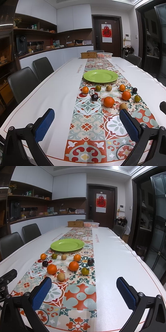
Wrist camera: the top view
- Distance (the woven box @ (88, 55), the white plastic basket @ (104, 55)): 0.26 m
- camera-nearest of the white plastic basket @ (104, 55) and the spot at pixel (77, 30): the white plastic basket @ (104, 55)
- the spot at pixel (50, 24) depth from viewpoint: 1.58 m
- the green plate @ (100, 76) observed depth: 0.51 m
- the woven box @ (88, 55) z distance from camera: 1.23 m
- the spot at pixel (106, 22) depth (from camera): 2.00 m
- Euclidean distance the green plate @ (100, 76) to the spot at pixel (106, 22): 2.59 m
